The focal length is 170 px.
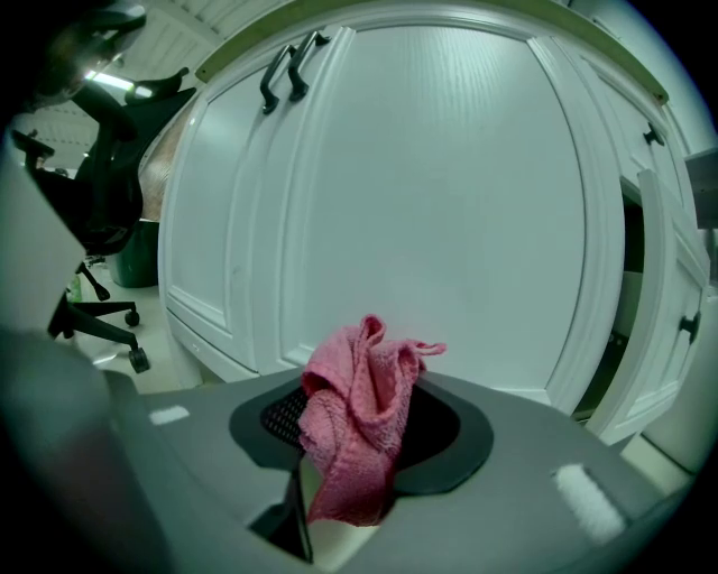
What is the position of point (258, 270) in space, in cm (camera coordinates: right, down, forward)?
(-8.1, -1.0, 12.3)

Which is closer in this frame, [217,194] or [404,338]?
[404,338]

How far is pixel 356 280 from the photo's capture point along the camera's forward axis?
0.338ft

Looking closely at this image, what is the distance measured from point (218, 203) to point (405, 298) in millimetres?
205

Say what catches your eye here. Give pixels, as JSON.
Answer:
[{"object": "swivel chair", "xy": [112, 179]}]

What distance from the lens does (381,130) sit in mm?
87

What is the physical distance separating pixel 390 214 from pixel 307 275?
0.066 metres

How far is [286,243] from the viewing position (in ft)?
0.370

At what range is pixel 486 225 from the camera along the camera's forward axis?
78mm

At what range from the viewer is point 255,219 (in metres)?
0.120

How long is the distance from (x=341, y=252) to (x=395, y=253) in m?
0.033

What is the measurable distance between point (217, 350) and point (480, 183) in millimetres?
288

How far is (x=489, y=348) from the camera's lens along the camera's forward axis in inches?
3.33

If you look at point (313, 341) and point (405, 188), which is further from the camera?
point (313, 341)

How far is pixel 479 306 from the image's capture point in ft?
0.276

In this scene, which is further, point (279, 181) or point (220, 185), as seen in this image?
point (220, 185)

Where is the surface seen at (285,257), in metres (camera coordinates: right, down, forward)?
(-0.053, -0.019, 0.114)

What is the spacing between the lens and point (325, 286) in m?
0.110
